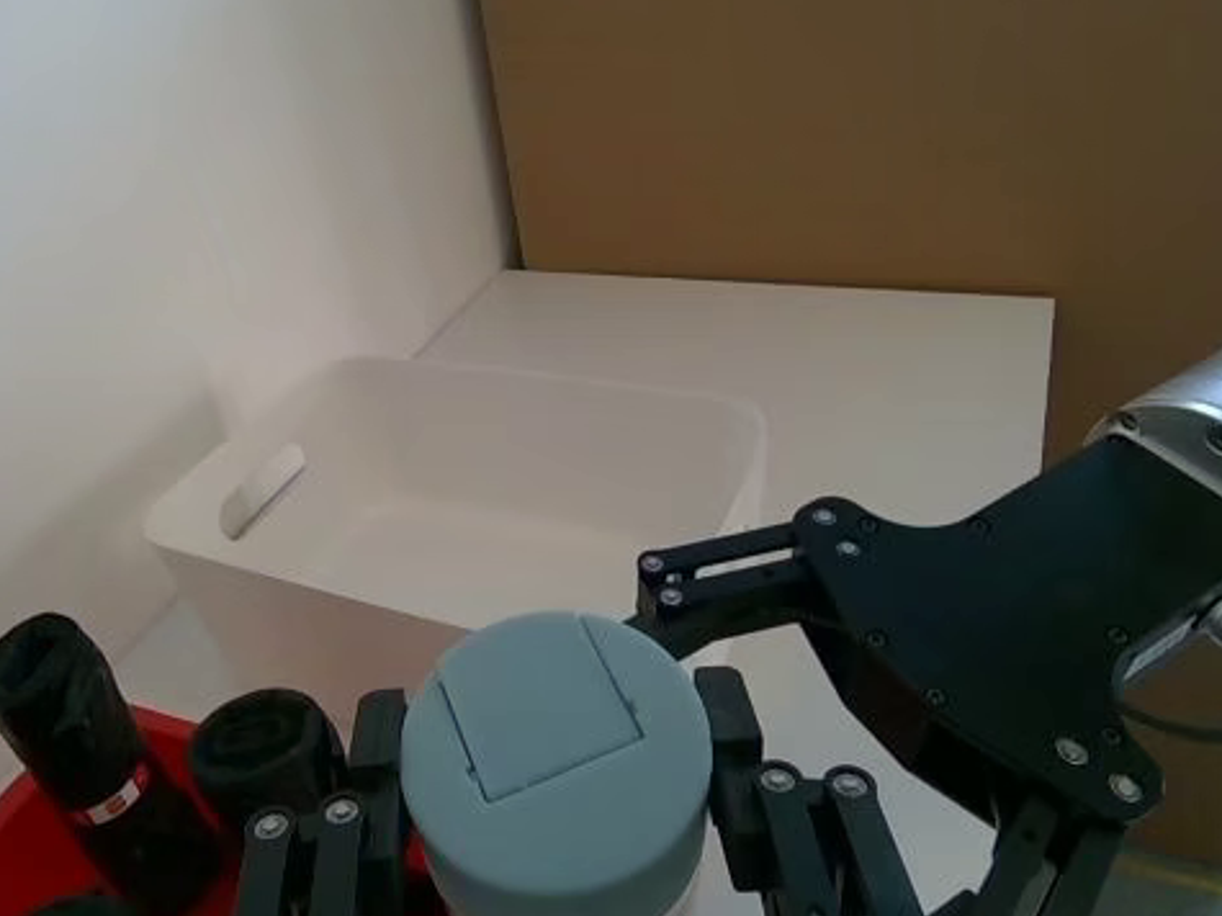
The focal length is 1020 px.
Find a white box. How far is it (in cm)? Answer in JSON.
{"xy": [464, 497], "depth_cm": 66.9}
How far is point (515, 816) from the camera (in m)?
0.158
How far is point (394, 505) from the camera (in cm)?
69.1
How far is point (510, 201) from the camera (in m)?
1.008
